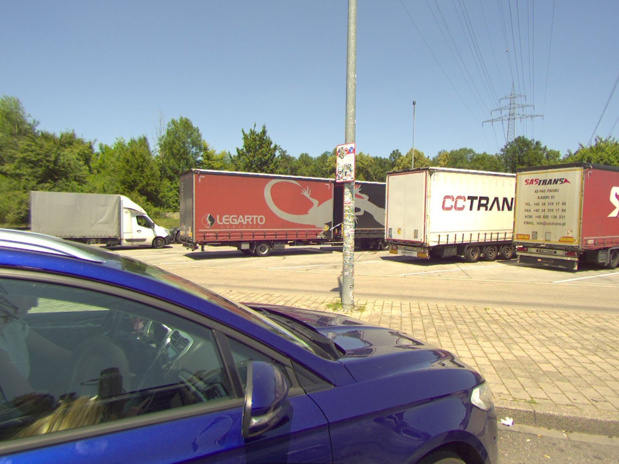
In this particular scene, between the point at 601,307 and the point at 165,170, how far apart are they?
45.3m

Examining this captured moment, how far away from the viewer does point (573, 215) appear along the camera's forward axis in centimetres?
1432

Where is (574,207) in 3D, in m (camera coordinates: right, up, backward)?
(9.74, 0.88, -14.30)

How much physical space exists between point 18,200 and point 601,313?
34782 millimetres

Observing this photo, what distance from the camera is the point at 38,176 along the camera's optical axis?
1384 inches

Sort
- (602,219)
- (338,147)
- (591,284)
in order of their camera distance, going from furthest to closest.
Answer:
(602,219), (591,284), (338,147)

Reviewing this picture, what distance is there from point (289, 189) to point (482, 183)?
9.25 m

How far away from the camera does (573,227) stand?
14357mm

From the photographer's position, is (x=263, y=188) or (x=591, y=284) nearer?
(x=591, y=284)

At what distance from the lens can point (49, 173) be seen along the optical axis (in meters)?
38.8

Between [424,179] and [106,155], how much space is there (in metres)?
37.9

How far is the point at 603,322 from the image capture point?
5920 mm

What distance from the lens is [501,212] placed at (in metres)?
18.7

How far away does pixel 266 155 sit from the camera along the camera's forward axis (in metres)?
44.3

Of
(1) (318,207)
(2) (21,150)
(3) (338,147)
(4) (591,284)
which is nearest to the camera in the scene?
(3) (338,147)

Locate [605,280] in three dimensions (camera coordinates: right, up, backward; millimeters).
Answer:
(9430, -1496, -12414)

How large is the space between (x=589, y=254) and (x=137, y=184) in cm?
3465

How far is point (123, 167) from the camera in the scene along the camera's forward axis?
36.1 meters

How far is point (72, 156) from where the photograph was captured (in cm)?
3916

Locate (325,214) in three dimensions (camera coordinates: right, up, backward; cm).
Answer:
(84, 94, -2109)

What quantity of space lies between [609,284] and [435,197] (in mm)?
6591

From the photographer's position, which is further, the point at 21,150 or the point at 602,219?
the point at 21,150

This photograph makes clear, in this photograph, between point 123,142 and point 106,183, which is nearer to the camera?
point 106,183
